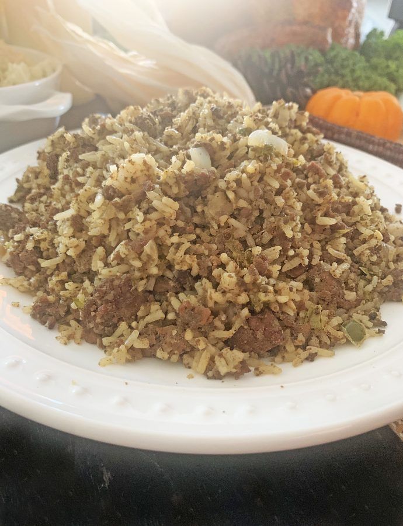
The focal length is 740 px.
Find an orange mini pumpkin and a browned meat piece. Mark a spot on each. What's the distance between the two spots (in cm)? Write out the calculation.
Orange mini pumpkin: at (359, 111), depth ≈ 56.5 cm
Browned meat piece: at (111, 304), depth ≈ 30.9 cm
Offset across the image ≈ 20.7 cm
Depth offset = 56.5 - 30.9 = 25.6 cm
Distance = √(offset across the image² + depth offset²) = √(20.7² + 25.6²) = 32.9 cm
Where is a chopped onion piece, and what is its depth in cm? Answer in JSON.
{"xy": [267, 140], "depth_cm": 32.1}
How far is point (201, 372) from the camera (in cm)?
29.8
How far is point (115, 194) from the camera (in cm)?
31.2
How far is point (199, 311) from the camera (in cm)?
30.2
